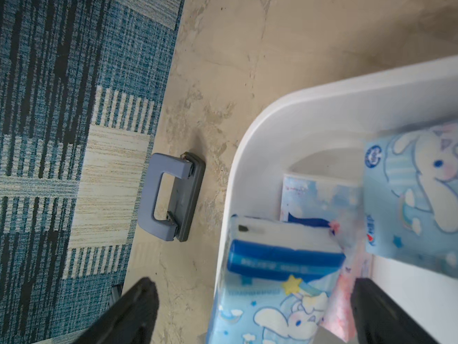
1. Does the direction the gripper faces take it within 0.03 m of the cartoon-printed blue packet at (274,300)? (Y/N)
Y
